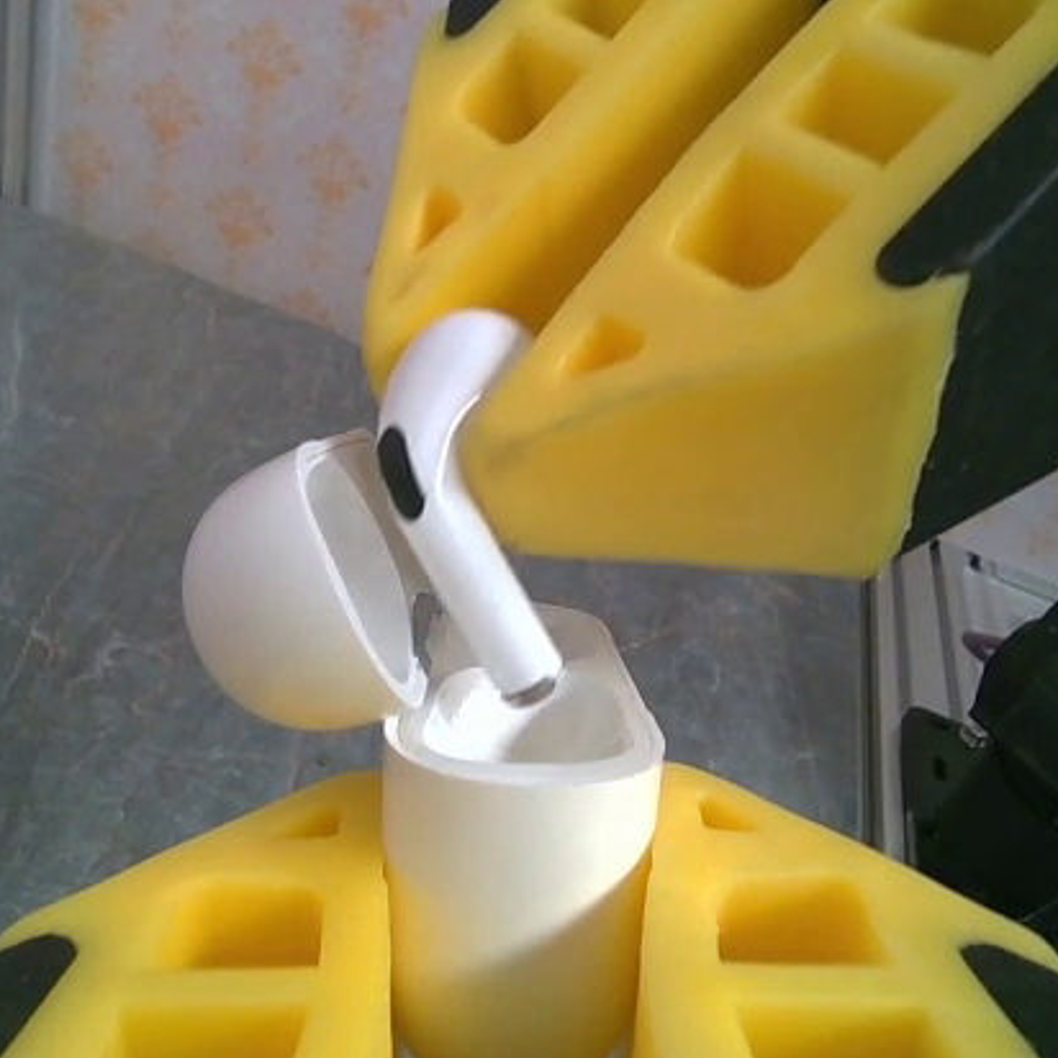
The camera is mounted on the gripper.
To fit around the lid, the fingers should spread 2 centimetres.
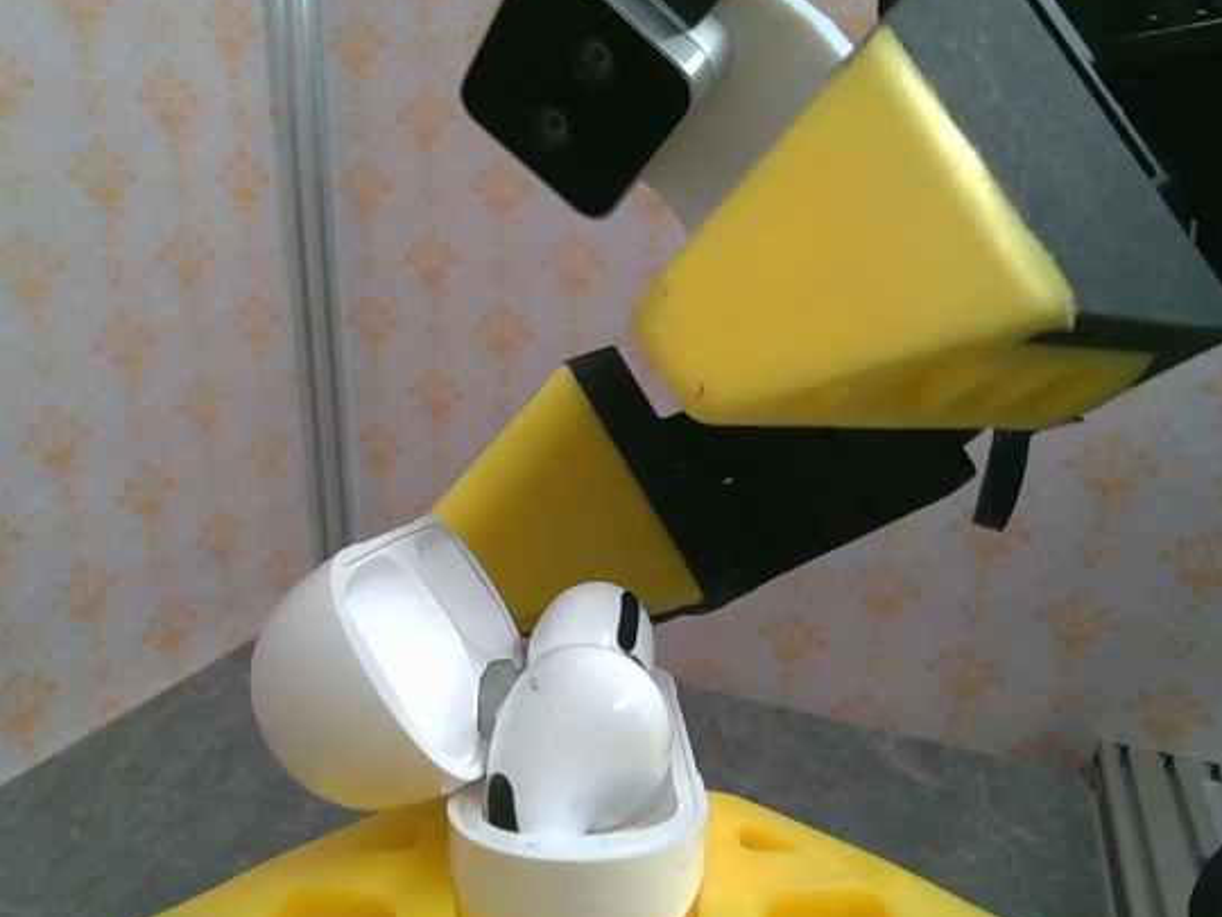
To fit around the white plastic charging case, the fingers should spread 2 centimetres.
